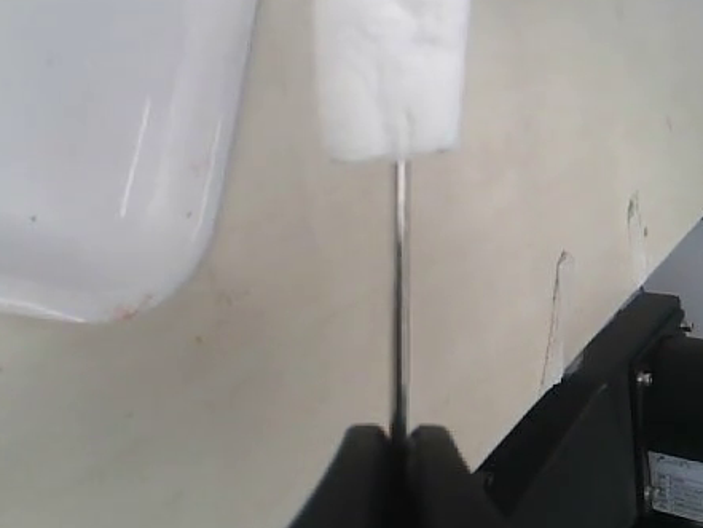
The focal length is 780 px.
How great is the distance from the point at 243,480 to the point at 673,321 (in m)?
0.306

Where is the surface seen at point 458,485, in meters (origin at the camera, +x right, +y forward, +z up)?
(0.013, 0.095, -0.027)

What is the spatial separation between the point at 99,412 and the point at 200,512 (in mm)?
44

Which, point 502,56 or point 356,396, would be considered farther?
point 502,56

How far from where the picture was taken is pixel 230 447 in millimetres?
216

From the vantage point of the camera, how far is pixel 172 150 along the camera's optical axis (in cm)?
19.6

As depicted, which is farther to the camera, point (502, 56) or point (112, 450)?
point (502, 56)

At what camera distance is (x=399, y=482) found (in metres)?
0.100

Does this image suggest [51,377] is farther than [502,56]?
No

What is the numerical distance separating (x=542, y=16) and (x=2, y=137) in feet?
0.865

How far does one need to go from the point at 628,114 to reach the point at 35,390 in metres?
0.375

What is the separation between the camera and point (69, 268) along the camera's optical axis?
0.572 ft

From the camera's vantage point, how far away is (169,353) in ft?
0.655

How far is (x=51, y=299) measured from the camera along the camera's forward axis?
0.557ft

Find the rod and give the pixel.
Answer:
[397, 292]

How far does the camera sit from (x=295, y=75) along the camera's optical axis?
23.2cm

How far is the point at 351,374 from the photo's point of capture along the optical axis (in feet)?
0.843

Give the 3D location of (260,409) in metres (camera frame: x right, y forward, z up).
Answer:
(-0.026, 0.225, -0.041)
